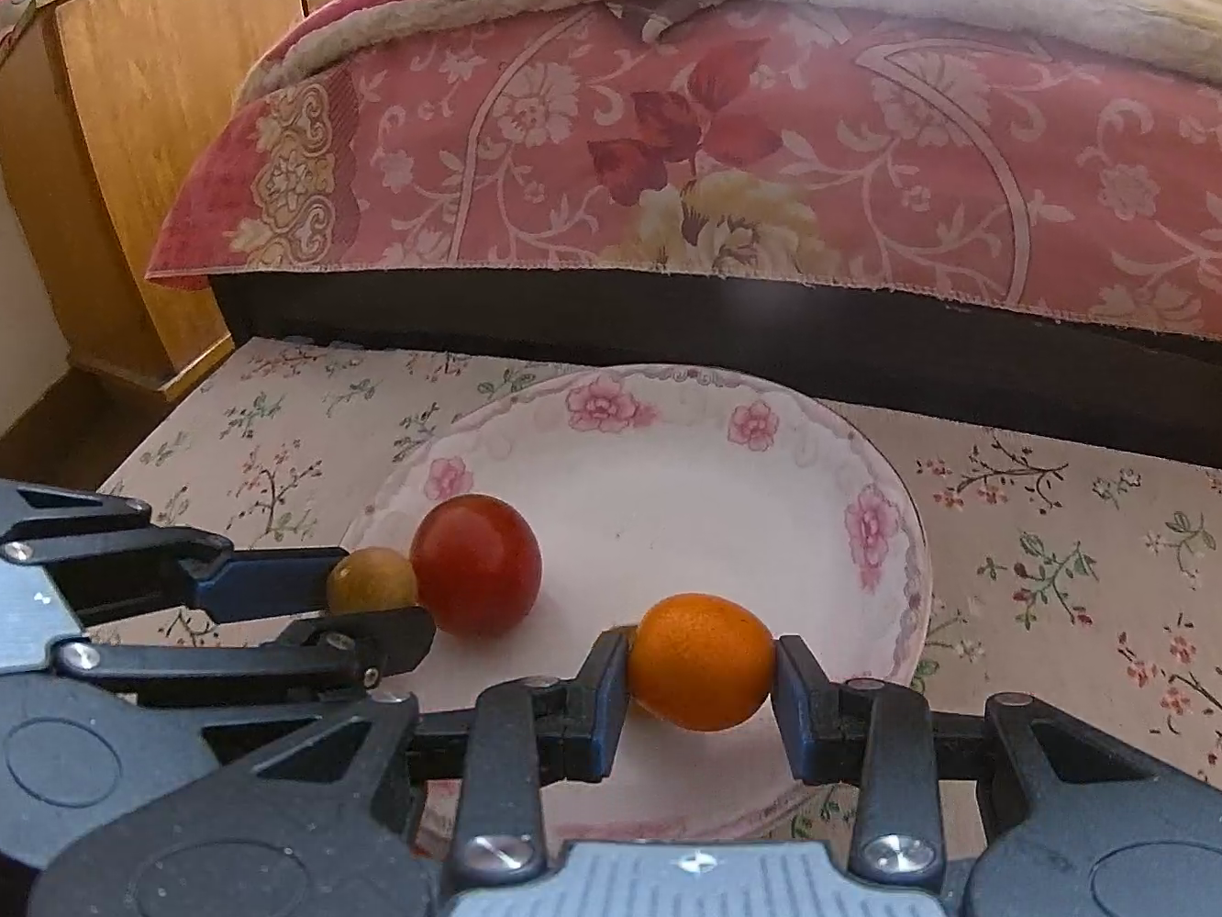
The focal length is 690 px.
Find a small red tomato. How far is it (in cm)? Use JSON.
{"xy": [472, 552], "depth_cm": 18.3}
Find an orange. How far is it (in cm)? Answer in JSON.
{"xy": [702, 659], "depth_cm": 13.0}
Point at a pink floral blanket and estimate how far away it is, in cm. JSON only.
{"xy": [692, 129], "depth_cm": 23.9}
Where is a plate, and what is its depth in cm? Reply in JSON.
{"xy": [656, 481], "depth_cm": 24.2}
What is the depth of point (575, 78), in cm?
24.4
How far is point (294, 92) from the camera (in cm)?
28.6
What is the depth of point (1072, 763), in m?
0.071
